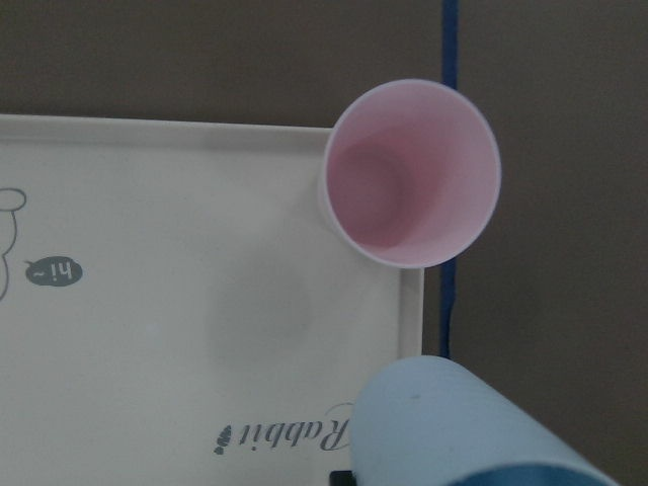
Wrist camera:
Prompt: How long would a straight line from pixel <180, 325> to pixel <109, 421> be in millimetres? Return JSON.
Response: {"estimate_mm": 65}

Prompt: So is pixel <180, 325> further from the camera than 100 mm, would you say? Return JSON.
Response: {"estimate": true}

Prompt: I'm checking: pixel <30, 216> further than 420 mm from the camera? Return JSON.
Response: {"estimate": false}

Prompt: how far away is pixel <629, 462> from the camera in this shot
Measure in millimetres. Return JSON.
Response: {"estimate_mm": 311}

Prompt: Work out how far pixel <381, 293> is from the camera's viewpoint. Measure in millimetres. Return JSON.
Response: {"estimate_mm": 280}

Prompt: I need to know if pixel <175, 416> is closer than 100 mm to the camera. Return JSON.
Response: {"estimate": false}

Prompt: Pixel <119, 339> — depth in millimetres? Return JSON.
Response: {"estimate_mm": 259}

